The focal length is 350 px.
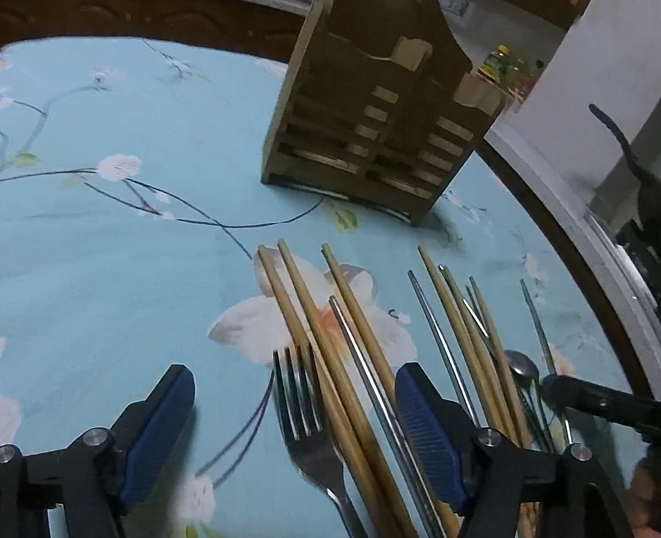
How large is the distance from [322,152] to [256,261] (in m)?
0.096

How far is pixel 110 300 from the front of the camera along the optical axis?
0.136 meters

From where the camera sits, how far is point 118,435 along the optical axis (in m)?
0.069

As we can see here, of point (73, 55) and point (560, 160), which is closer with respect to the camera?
point (73, 55)

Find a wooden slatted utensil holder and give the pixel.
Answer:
(379, 106)

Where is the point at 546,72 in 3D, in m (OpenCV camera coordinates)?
(0.643, -0.562, 0.738)

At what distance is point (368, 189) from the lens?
0.265 metres

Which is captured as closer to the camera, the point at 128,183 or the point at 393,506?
the point at 393,506

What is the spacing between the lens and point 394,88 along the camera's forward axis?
0.202 meters

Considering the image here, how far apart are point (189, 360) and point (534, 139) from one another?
1015 millimetres

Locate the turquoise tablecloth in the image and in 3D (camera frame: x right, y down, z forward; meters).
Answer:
(56, 275), at (-0.130, 0.002, 0.128)

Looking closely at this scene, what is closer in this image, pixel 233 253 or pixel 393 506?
pixel 393 506

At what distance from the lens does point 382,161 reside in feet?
0.812

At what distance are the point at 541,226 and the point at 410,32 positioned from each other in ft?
1.439

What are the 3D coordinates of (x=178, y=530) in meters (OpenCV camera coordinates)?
(-0.051, 0.094, 0.089)

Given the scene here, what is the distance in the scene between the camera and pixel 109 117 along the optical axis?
222 millimetres

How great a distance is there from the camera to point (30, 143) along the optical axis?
0.168 meters

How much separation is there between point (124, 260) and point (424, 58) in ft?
0.700

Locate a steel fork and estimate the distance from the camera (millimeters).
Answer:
[309,438], 138 millimeters

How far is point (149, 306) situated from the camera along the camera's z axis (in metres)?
0.144
